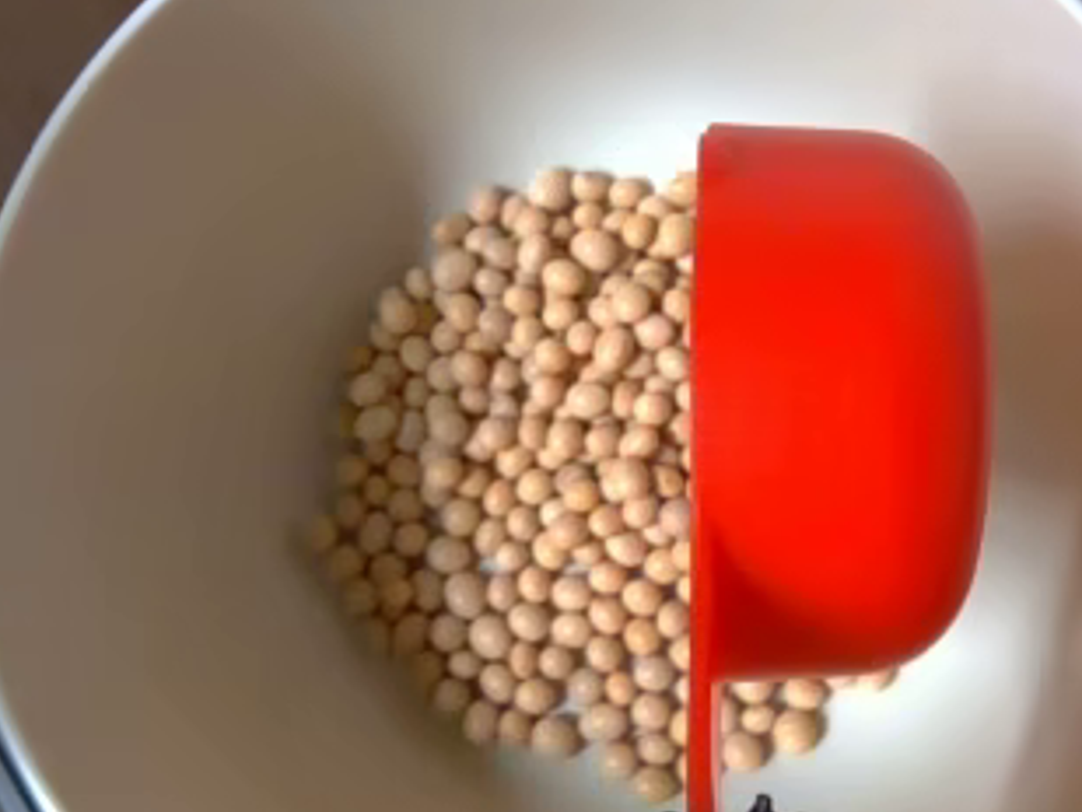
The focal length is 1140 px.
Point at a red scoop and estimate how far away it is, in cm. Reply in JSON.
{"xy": [838, 372], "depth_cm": 10.3}
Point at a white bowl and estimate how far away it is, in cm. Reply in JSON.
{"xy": [397, 50], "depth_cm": 17.8}
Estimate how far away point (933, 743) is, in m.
0.183
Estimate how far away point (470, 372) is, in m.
0.203
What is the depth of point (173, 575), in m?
0.177
